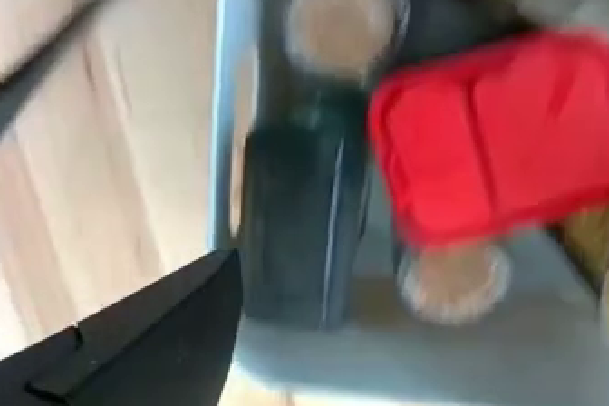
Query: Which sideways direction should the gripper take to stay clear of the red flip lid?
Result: left
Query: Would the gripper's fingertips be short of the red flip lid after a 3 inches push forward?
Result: no
